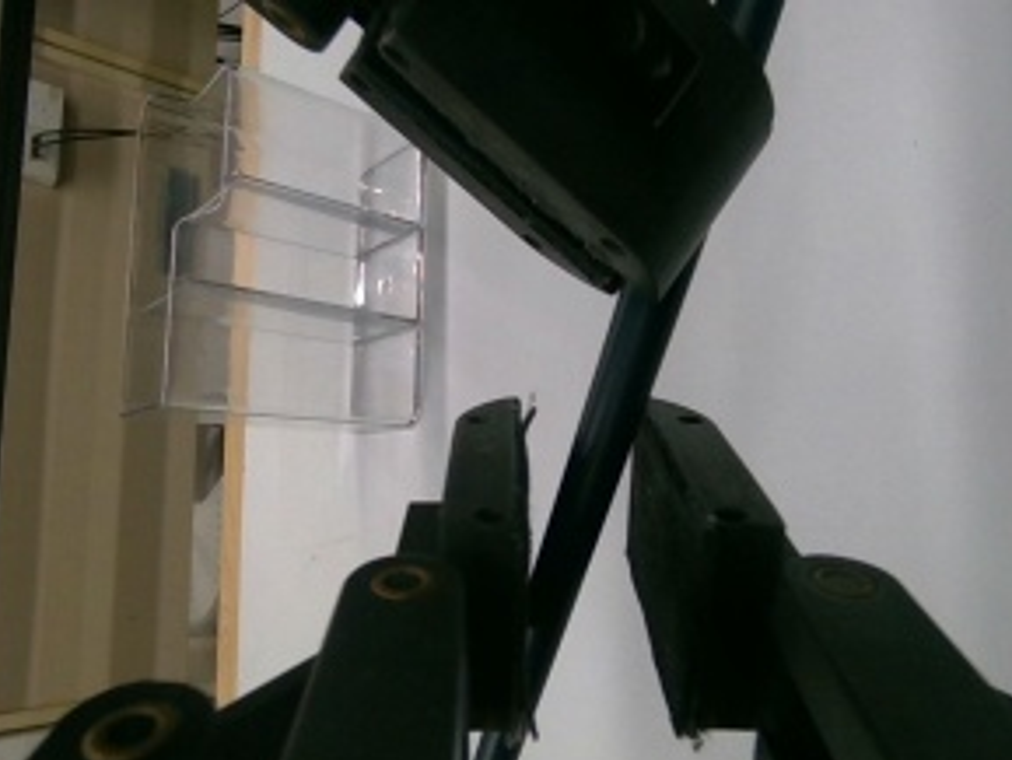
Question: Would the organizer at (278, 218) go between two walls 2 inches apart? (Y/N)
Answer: N.

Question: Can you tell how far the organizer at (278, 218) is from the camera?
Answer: 0.277 meters.

